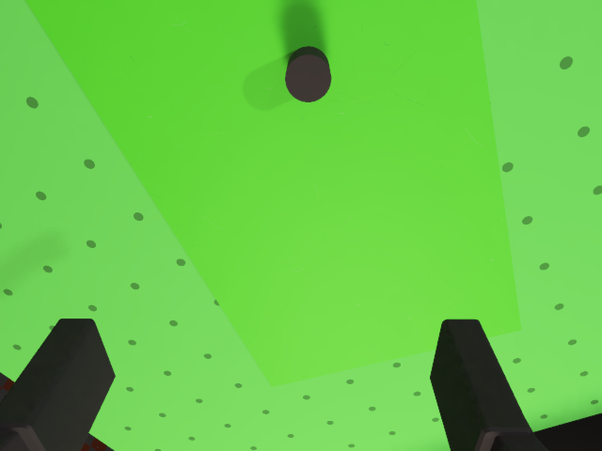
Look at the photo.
Query: Going by depth from the camera, is the cap at (308, 74) the nearer one relative to the point at (585, 383)? Format: JSON
Result: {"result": true}
Query: Is it the case that the point at (245, 247) lies farther from the camera than the point at (251, 424)? Format: JSON
Result: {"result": false}
Query: Depth check: is the point at (366, 226) in front of the point at (54, 309) from the camera's point of view? Format: JSON
Result: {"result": true}
Query: How far is the point at (70, 281) from me, looking through this camera, in centimeters? Format: JSON
Result: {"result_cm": 34.1}
Query: How far away does the point at (324, 243) sit from the point where this was shot, in centimeters? Format: JSON
Result: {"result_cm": 31.5}
Query: How far do you reckon the cap at (308, 74) is from the point at (585, 383), in centimeters? Format: JSON
Result: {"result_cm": 39.2}
